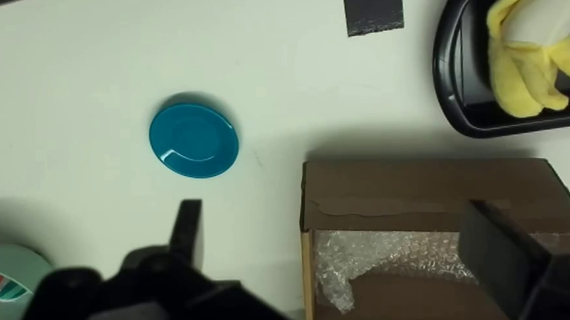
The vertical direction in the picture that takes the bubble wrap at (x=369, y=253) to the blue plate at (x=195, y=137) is up.
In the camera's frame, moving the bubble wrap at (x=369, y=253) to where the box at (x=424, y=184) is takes 41 mm right, 74 mm up and 41 mm back.
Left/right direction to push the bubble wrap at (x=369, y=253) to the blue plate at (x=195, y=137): left.
